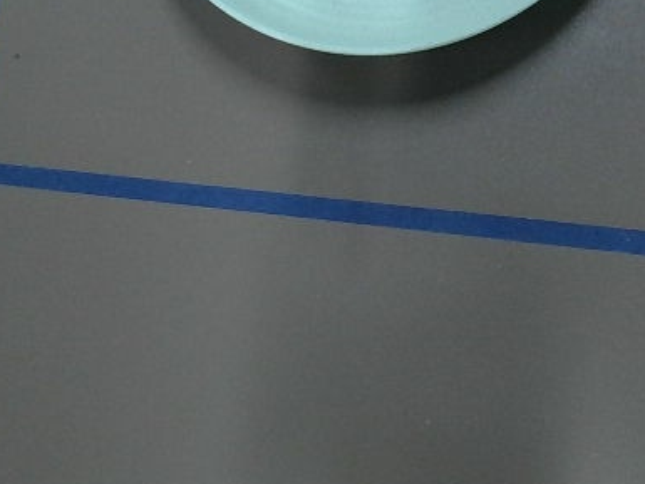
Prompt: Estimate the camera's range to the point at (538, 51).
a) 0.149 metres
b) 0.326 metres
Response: b

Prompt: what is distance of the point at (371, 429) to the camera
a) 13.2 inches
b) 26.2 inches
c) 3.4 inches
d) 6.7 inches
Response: a

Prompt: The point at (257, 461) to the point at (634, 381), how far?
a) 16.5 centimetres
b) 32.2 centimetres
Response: a

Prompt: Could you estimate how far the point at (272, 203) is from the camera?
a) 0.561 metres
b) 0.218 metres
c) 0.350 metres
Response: c

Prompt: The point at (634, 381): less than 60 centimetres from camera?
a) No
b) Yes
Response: b

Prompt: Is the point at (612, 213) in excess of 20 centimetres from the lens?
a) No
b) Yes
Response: b

